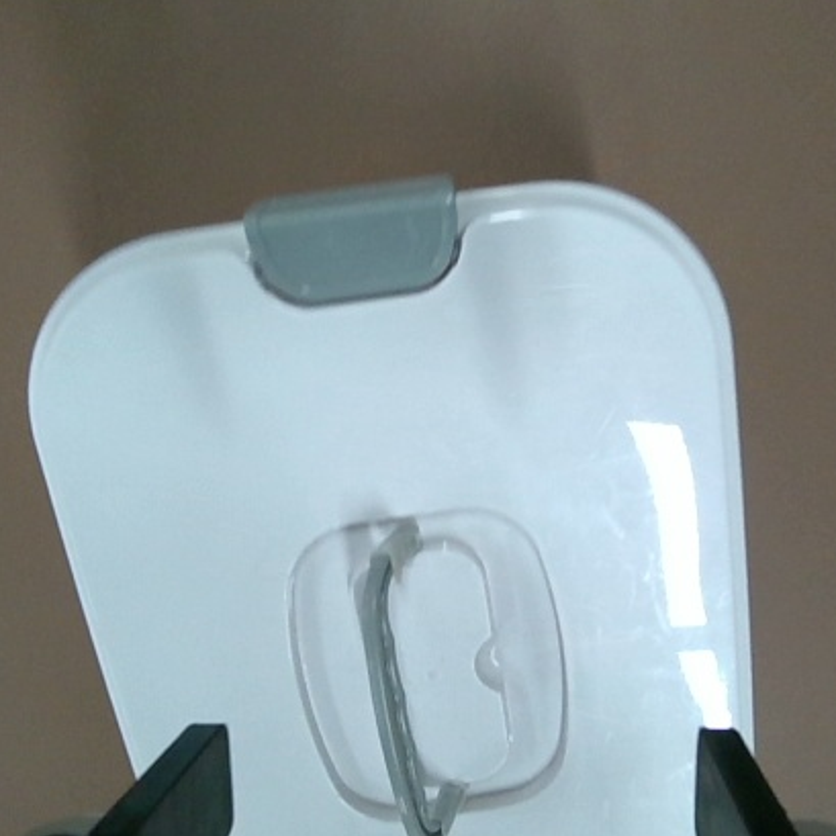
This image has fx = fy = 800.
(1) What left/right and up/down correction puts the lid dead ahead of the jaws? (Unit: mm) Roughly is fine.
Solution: 25 left, then 30 up
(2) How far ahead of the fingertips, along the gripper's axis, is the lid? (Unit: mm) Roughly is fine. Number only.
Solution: 118
